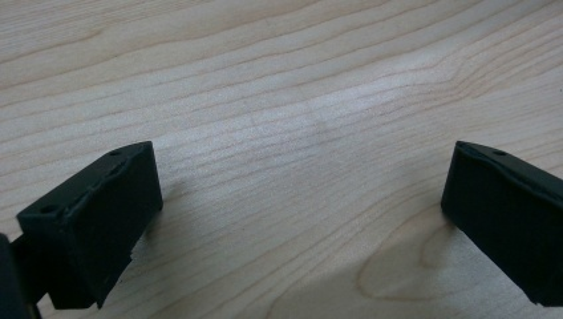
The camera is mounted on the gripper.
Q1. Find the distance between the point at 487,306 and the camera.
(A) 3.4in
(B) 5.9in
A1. (A)

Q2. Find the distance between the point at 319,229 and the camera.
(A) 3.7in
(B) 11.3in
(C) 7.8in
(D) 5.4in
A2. (A)

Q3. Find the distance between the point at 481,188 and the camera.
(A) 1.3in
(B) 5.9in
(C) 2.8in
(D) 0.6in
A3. (C)

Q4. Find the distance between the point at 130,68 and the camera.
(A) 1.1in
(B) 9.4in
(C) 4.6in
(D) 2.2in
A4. (C)

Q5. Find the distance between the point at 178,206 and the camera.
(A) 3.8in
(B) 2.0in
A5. (A)

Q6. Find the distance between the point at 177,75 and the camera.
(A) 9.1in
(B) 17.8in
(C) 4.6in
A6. (C)

